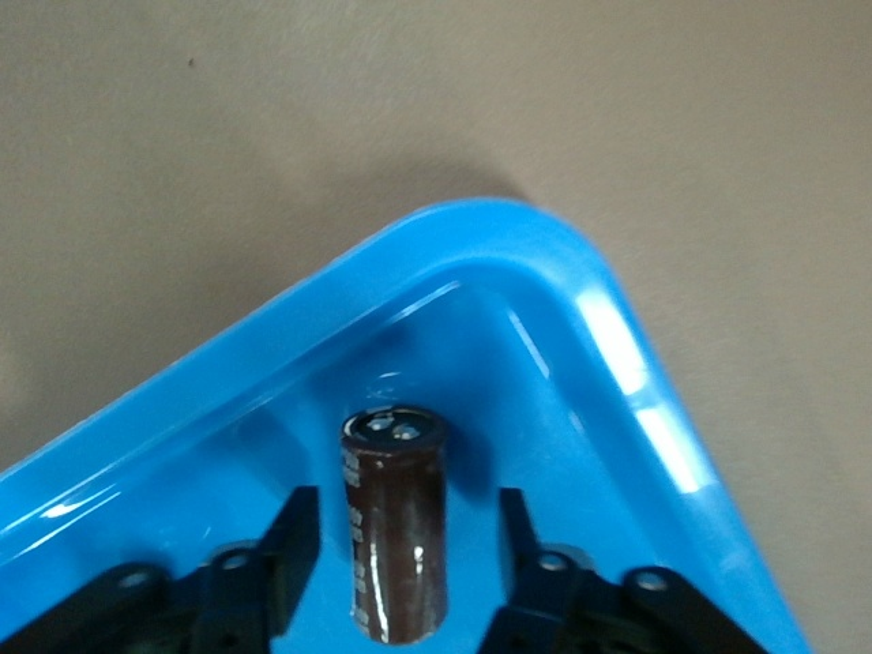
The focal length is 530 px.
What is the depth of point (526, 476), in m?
0.165
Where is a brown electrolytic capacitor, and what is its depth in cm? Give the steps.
Location: (394, 526)
Opposite edges: (350, 525), (444, 525)
Size in the image = 444 - 350 = 94 px
Actual size: about 2.5 cm
Depth = focal length * actual size / size in the image = 530 * 2.5 / 94 = 14.1 cm
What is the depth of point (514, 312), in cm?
14.8
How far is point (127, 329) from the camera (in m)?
0.153
